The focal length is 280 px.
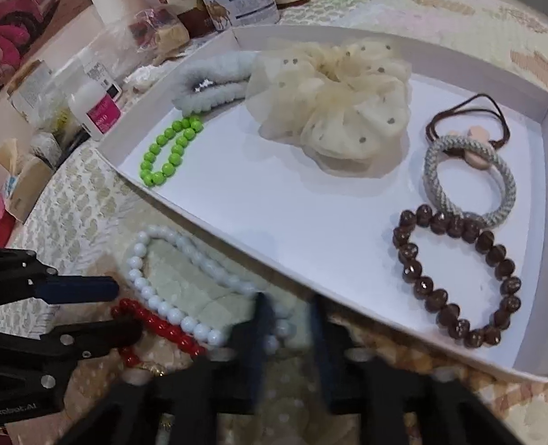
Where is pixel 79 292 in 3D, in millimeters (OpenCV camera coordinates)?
(-124, 43, 138)

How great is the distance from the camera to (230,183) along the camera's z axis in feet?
0.578

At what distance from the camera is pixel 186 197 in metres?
0.182

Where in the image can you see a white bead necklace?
(146,287)

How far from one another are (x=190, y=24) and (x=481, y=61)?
42.5 cm

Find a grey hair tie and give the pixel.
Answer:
(467, 176)

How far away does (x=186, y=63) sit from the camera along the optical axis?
0.244 metres

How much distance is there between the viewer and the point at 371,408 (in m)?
0.054

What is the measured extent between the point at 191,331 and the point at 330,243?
0.085m

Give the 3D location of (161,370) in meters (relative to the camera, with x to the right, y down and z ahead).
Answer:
(-0.064, 0.082, 0.128)

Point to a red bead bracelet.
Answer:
(163,326)

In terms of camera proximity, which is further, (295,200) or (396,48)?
(396,48)

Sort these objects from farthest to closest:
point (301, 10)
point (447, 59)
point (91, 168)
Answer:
point (301, 10) > point (91, 168) > point (447, 59)

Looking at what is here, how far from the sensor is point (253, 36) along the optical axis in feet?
0.846

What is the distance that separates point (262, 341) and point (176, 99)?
194 mm

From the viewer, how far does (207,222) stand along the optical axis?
0.166 m

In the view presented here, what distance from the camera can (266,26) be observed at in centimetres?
24.0

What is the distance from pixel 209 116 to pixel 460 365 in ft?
0.811

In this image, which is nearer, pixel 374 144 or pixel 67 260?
pixel 374 144

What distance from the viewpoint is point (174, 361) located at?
13.0cm

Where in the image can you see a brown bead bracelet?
(454, 275)
